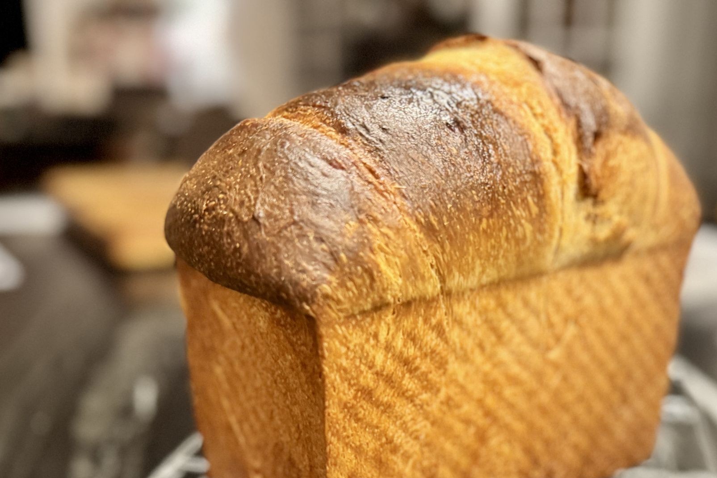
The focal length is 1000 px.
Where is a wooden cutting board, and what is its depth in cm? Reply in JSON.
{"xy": [118, 209], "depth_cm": 96.5}
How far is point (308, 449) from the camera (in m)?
0.34
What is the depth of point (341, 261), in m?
0.31
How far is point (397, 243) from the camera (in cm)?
32.2
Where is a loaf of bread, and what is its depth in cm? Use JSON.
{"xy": [427, 302], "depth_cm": 34.1}
